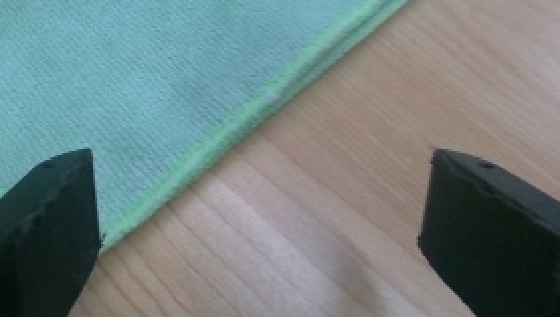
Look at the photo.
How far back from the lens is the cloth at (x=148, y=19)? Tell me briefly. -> 160 mm, roughly.
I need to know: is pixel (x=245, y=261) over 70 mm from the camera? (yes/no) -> Yes.
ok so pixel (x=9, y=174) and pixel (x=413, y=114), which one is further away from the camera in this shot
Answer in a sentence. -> Pixel (x=413, y=114) is farther.
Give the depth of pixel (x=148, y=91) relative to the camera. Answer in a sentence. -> Pixel (x=148, y=91) sits about 146 mm away.
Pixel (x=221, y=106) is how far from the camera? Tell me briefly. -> Maybe 142 mm.
